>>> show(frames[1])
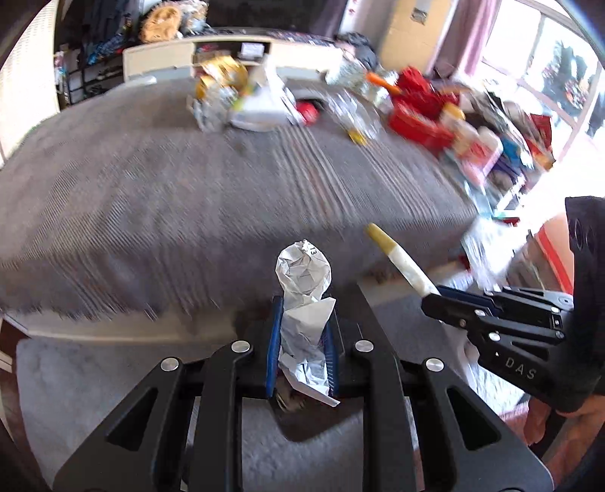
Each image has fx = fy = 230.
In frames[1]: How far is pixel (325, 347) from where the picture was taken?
Around 8.9cm.
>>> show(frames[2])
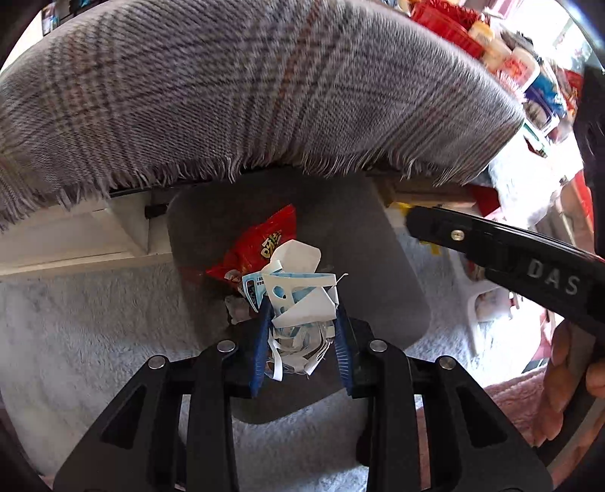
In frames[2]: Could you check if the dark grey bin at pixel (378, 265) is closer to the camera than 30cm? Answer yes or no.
Yes.
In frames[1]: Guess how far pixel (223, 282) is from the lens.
21.5cm.
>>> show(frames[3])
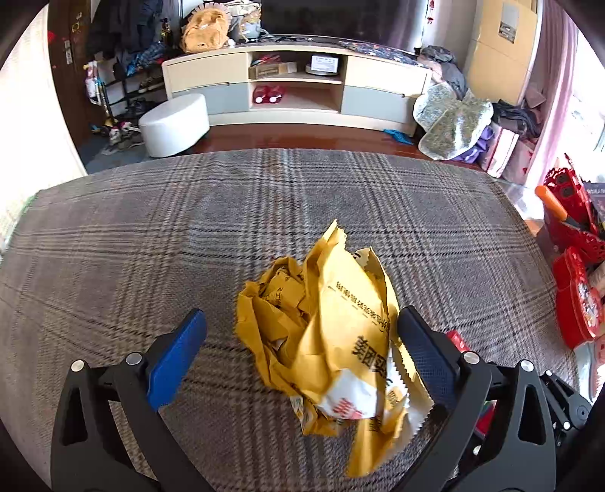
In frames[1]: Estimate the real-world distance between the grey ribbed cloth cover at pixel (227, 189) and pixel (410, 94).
Roughly 50.5cm in a straight line.
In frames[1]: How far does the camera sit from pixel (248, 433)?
34.3cm or so.
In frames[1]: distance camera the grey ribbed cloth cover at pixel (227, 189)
19.6cm or so.
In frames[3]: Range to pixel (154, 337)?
About 13.9cm.
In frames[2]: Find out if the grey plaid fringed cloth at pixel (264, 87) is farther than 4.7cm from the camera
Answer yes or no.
Yes.
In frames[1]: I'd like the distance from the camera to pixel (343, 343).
Close to 8.0cm.
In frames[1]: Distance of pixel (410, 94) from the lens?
Approximately 42.9cm.
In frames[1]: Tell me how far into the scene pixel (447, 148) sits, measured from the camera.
40.5cm, roughly.
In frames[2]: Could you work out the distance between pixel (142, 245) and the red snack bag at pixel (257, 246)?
Just about 19.3cm.
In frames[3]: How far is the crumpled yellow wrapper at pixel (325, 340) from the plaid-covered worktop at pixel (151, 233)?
They're about 20.2cm apart.
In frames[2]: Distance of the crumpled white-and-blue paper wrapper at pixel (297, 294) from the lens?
About 11.8cm from the camera.
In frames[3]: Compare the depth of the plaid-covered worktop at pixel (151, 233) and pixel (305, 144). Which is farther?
Pixel (305, 144) is the farther one.
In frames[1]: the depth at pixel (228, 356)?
Estimated at 6.8cm.
